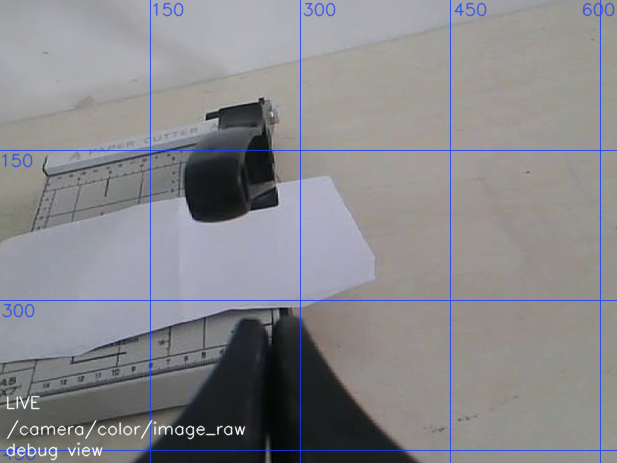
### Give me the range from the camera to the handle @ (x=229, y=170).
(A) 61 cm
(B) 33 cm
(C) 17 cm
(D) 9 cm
(C) 17 cm

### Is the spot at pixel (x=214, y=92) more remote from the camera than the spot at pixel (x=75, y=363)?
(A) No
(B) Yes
(B) Yes

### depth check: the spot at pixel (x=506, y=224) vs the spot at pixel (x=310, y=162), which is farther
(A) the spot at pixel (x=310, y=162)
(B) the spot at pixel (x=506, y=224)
(A) the spot at pixel (x=310, y=162)

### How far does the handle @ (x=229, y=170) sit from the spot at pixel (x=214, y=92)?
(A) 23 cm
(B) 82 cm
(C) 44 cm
(C) 44 cm

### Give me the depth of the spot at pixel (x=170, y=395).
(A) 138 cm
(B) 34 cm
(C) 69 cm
(B) 34 cm

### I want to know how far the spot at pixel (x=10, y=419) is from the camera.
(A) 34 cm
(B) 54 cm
(A) 34 cm

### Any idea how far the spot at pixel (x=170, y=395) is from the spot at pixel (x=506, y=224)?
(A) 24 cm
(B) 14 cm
(A) 24 cm

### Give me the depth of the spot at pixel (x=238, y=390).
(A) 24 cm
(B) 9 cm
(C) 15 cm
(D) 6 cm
(B) 9 cm

